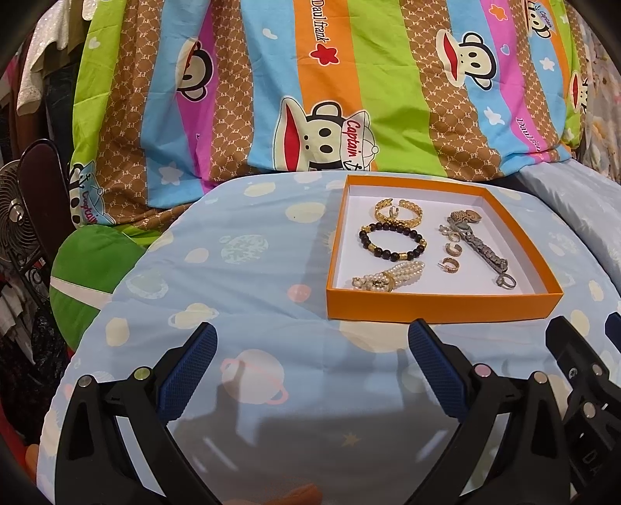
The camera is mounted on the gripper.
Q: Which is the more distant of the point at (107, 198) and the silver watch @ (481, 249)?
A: point at (107, 198)
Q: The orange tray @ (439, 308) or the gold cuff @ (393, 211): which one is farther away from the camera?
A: gold cuff
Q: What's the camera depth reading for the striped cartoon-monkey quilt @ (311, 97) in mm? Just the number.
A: 418
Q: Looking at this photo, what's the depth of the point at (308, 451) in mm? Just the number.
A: 97
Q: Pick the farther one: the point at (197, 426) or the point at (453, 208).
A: point at (453, 208)
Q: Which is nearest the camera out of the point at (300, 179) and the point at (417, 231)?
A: point at (417, 231)
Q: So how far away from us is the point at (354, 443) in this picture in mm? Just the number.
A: 99
